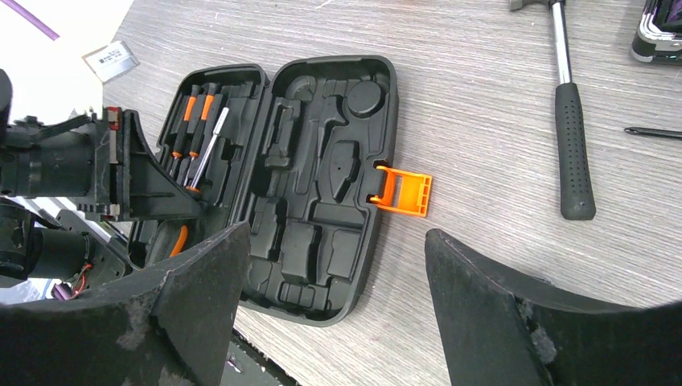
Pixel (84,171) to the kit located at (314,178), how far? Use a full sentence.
Taking depth into account, pixel (84,171) and the kit located at (314,178) are 0.197 meters apart.
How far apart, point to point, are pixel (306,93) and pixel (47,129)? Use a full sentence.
A straight line from pixel (306,93) to pixel (47,129) would be 0.230 meters long.
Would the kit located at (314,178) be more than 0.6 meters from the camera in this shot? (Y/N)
N.
